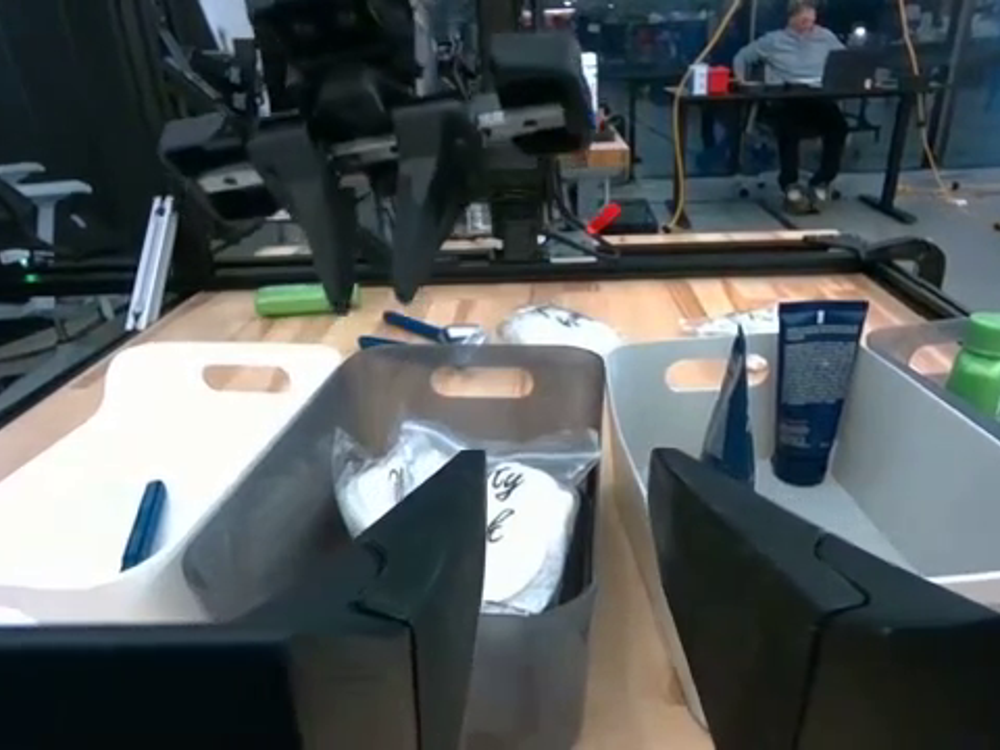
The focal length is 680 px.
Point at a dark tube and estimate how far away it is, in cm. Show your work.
Pixel: (817, 386)
Opposite edges: (815, 485), (823, 301)
Span in the image = √((823 - 815)² + (485 - 301)²) = 184 px
Actual span ≈ 10.1 cm
Distance = focal length × actual span / span in the image = 680 × 10.1 / 184 = 37.3 cm
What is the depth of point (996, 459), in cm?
26.2
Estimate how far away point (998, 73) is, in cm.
430.5
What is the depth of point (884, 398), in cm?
33.5
